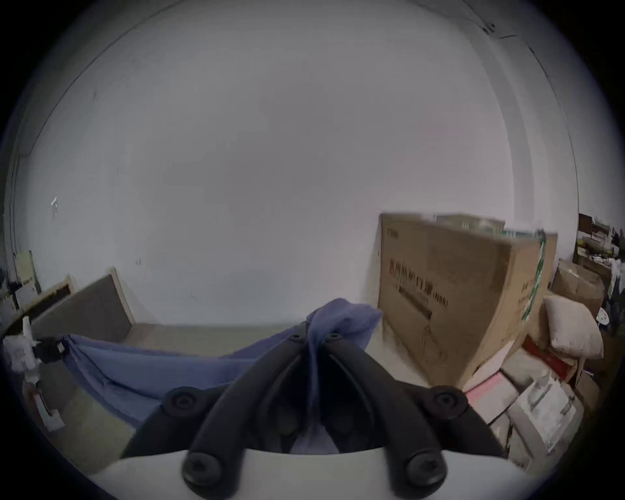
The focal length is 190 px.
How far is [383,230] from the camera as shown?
803 millimetres

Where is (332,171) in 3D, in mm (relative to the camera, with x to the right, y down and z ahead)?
(84, -330, 726)

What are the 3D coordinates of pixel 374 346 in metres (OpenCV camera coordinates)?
(0.248, 0.384, 0.646)

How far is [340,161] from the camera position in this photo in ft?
2.358

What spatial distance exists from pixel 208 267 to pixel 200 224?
0.651ft

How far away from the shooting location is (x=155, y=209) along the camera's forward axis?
0.659 metres

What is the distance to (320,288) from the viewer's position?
0.848 meters

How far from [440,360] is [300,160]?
0.875 meters

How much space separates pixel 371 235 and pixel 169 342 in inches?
44.43

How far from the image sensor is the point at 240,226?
2.416ft

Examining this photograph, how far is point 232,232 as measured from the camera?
738mm

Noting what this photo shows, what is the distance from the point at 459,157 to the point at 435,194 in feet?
1.108

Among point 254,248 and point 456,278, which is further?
point 254,248

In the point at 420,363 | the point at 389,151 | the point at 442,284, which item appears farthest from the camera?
the point at 389,151

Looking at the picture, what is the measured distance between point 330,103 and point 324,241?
627 mm

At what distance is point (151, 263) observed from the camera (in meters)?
0.716

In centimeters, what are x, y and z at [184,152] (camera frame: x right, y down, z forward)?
(-56.8, -43.7, 61.9)

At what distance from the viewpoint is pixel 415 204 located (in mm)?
802

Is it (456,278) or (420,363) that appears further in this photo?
(420,363)

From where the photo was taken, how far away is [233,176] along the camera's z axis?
681 millimetres

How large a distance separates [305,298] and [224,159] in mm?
721

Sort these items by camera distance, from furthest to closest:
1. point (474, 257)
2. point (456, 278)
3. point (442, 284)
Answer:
1. point (442, 284)
2. point (456, 278)
3. point (474, 257)

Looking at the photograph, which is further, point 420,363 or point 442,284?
point 420,363
